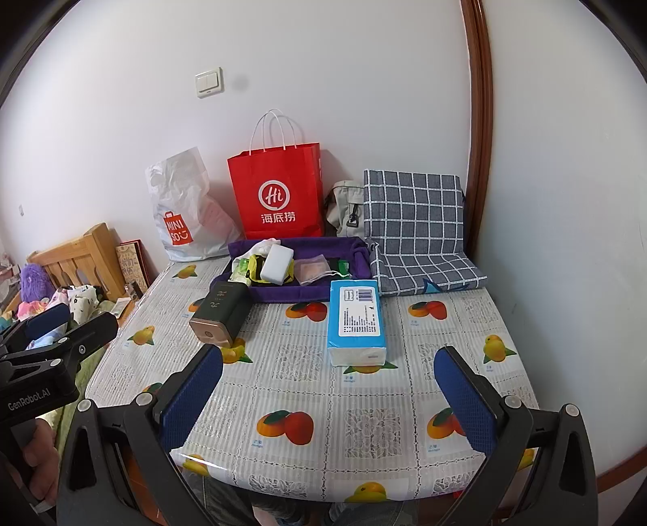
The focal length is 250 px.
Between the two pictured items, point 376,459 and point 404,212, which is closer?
point 376,459

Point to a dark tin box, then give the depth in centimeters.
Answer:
(221,317), 41.0 centimeters

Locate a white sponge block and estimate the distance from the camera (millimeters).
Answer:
[276, 264], 527 millimeters

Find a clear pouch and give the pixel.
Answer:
[309,269]

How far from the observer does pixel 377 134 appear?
24.84 inches

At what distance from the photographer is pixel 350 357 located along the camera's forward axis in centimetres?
37.2

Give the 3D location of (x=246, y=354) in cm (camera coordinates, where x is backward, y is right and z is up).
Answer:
(-41.9, -14.9, -14.4)

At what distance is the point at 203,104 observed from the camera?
1.836ft

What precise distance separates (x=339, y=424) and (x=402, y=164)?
27.31 inches

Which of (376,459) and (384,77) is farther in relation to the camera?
(384,77)

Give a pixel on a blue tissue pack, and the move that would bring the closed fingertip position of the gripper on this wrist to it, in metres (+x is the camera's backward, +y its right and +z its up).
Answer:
(356, 320), offset (-0.265, 0.043, -0.036)

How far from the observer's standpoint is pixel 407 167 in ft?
2.241

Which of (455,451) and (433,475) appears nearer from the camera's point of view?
(433,475)

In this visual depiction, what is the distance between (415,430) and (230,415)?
27.8 centimetres

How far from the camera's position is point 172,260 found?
2.268 ft

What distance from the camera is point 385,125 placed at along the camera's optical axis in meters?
0.613

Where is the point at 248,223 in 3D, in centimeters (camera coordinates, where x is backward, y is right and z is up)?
(-68.0, -23.0, 14.7)

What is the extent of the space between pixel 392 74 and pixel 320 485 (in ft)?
2.962

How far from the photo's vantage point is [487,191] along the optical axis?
638mm

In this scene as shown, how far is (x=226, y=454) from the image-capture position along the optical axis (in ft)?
0.874

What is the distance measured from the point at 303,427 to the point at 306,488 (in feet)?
0.314

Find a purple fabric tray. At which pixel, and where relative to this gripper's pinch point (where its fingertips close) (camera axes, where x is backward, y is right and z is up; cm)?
(243, 247), offset (-53.3, -23.8, 11.4)
